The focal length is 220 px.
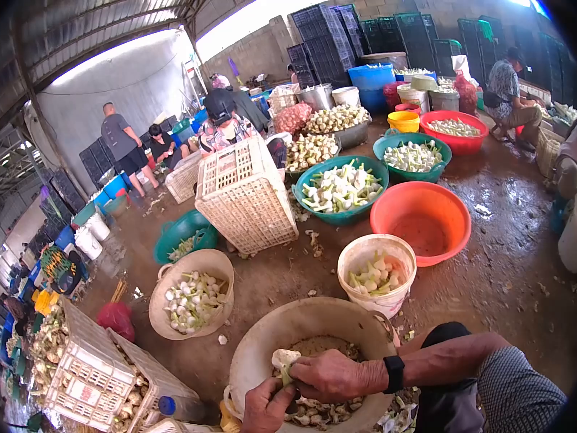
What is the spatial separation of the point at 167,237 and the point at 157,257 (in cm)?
19.2

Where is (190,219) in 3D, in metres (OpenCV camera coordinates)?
(-0.778, 0.019, 1.647)

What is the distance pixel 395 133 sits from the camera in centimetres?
145.9

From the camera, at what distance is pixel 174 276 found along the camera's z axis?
115.4 cm

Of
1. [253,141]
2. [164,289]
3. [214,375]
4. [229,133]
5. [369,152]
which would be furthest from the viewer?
[369,152]

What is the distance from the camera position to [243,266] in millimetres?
1205

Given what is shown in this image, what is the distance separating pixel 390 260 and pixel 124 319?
4.530 feet

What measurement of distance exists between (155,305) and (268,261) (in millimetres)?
688

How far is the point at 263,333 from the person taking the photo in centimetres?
72.3

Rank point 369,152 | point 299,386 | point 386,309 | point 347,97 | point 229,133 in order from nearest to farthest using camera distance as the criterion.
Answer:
point 299,386, point 386,309, point 229,133, point 369,152, point 347,97

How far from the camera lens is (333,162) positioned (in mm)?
1424

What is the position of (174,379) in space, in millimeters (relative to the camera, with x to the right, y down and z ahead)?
(-496, 717, 680)

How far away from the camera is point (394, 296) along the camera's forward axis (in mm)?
590

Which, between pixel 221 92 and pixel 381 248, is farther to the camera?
pixel 221 92

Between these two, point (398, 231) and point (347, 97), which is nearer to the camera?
point (398, 231)

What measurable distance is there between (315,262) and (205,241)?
2.299ft

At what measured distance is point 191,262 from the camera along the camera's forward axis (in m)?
1.18

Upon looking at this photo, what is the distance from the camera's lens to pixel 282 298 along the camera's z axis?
0.99 meters

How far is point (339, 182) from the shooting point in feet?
3.96

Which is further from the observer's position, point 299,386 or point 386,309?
point 386,309

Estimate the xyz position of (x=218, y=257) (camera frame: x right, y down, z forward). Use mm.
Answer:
(-376, 218, 1135)

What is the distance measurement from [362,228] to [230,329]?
841mm

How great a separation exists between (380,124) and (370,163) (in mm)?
1328
